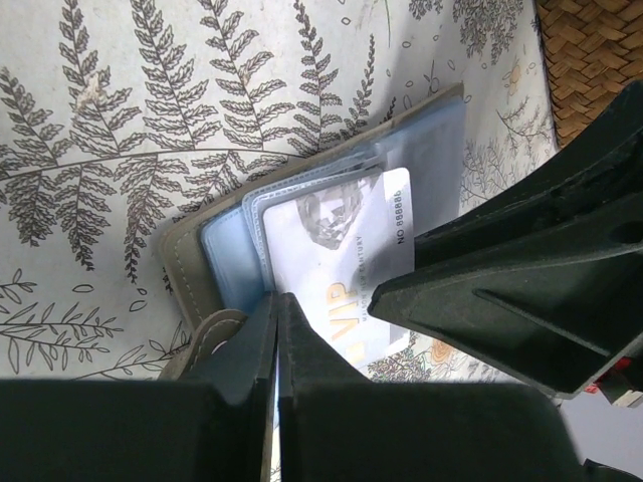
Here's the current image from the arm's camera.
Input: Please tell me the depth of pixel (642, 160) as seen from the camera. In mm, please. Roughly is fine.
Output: Around 153 millimeters.
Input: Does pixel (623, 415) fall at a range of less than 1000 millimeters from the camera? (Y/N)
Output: Y.
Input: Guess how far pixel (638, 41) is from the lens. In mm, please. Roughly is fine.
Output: Around 229 millimeters.
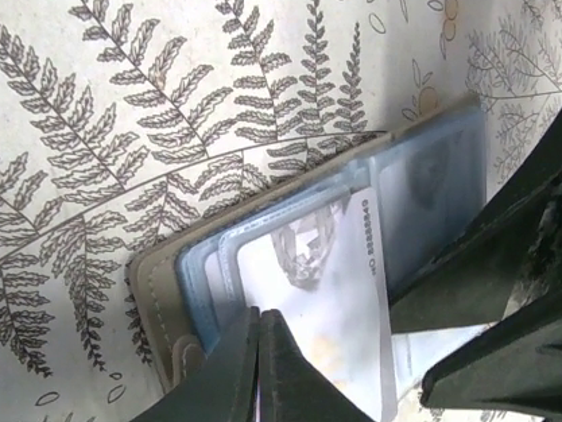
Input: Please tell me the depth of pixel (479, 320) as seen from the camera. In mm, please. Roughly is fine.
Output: Around 208 millimeters.
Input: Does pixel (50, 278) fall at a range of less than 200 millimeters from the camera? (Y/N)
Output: Y.
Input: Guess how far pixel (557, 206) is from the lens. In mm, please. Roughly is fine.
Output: Around 191 millimeters.
